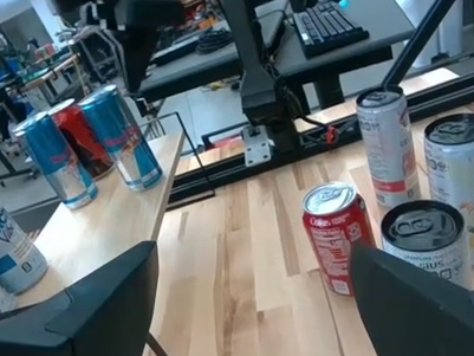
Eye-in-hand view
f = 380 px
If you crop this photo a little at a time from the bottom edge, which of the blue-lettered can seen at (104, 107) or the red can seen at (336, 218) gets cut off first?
The red can.

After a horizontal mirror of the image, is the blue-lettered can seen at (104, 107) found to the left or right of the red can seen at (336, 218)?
Right.

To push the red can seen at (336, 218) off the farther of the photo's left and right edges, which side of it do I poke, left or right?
Right.

